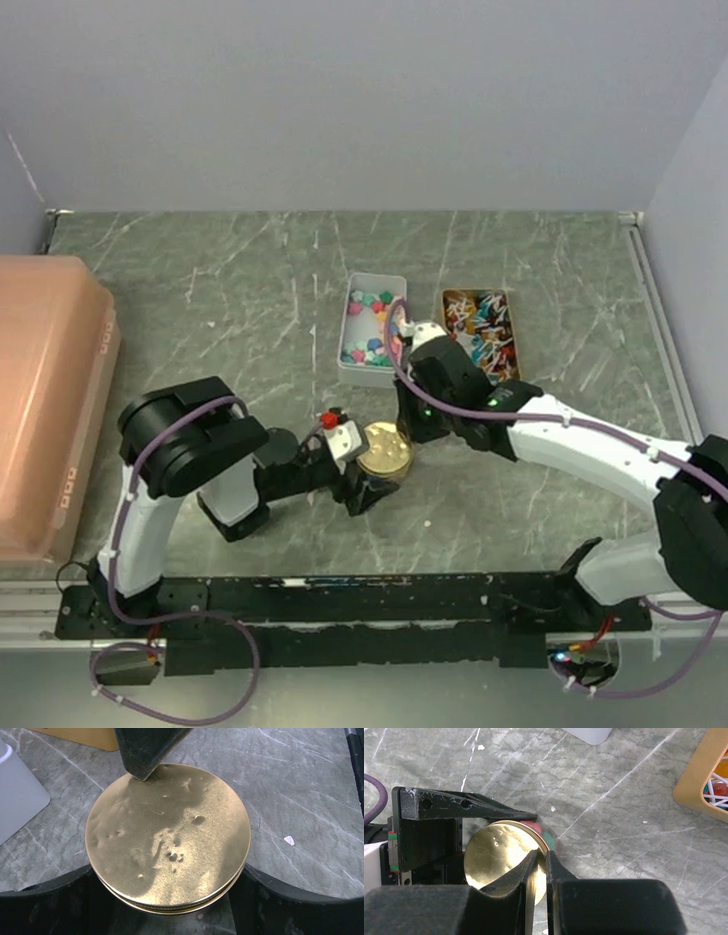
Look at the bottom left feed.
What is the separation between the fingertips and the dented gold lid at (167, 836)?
approximately 6.5 centimeters
